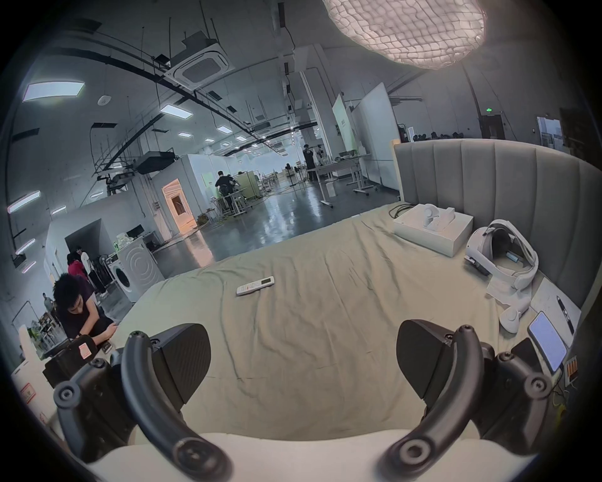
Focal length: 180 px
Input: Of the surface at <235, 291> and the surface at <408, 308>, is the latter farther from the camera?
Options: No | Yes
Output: No
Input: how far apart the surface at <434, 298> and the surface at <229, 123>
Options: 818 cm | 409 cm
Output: 818 cm
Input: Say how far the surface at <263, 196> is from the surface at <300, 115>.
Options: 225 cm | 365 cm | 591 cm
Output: 365 cm
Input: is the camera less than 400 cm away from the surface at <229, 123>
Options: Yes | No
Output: No
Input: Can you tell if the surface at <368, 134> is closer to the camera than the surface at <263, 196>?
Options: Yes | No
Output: Yes
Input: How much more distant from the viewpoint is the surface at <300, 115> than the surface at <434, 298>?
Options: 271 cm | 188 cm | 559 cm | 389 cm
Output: 559 cm
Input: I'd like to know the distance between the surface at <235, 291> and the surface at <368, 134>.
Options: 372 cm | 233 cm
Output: 372 cm
